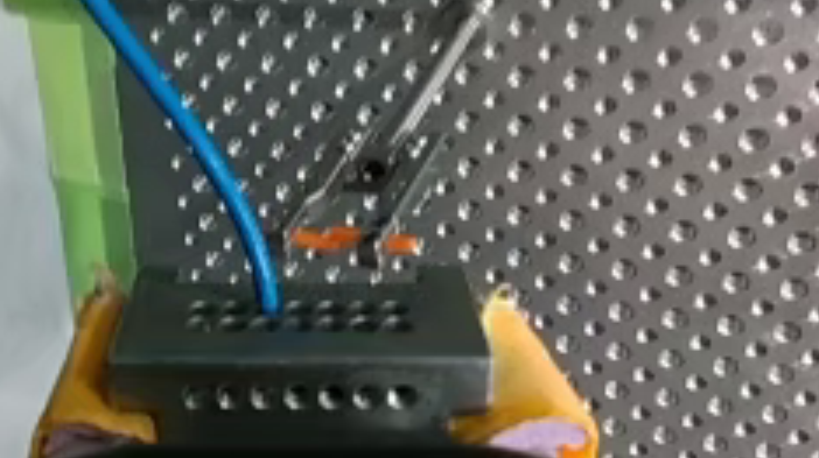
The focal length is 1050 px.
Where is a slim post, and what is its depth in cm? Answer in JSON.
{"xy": [383, 155], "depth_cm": 29.2}
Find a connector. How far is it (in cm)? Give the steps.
Position in the image: (306, 333)
Opposite edges: (110, 354), (488, 354)
Size in the image = 488 - 110 = 378 px
Physical size ~ 4.1 cm
Depth = focal length * physical size / size in the image = 1050 * 4.1 / 378 = 11.4 cm
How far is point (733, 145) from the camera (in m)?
0.376
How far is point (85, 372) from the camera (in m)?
0.120
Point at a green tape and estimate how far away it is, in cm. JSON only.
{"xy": [68, 96], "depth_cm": 47.3}
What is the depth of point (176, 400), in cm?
11.5
